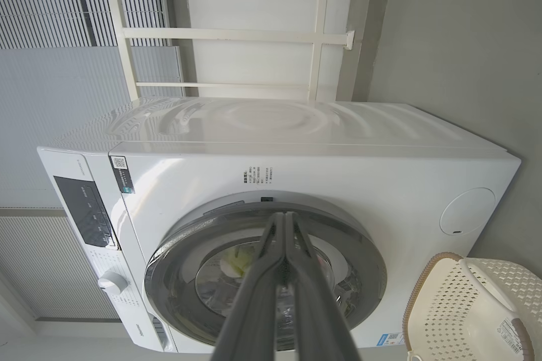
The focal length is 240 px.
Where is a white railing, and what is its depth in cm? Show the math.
Pixel: (316, 38)
Opposite edges: (119, 50), (321, 50)
Size in the image = 321 - 119 = 202 px
Actual size ≈ 76.4 cm
Distance from the camera = focal length * actual size / size in the image = 240 * 76.4 / 202 = 90.8 cm
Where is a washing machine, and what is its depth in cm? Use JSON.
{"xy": [178, 171], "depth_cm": 37.3}
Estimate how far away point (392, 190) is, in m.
0.406
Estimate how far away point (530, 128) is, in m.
0.402
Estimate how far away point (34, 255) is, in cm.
148.9
